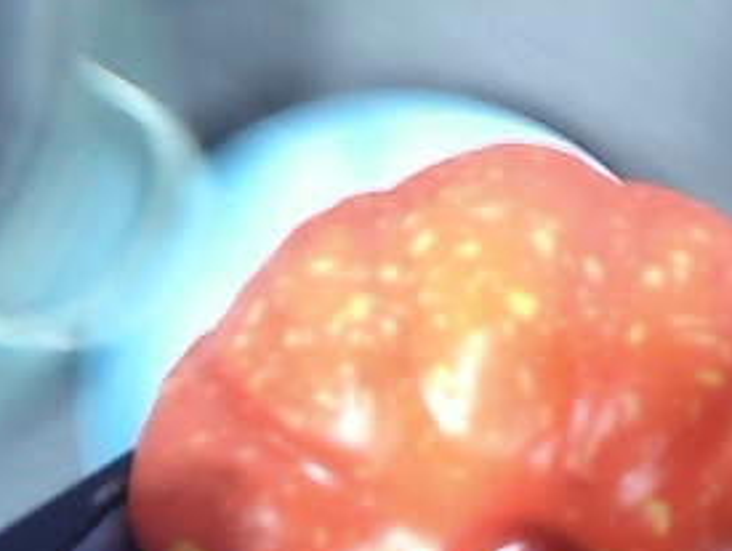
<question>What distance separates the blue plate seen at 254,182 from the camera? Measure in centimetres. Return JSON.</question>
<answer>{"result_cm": 40.1}</answer>
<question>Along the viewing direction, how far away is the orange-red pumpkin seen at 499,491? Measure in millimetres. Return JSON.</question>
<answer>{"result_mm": 100}</answer>
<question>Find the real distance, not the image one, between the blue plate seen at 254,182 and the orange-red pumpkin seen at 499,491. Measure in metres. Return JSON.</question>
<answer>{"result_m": 0.309}</answer>
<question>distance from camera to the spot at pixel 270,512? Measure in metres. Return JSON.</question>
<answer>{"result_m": 0.105}</answer>
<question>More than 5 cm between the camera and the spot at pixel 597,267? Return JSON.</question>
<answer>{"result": true}</answer>
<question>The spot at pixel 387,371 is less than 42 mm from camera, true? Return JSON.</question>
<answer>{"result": false}</answer>
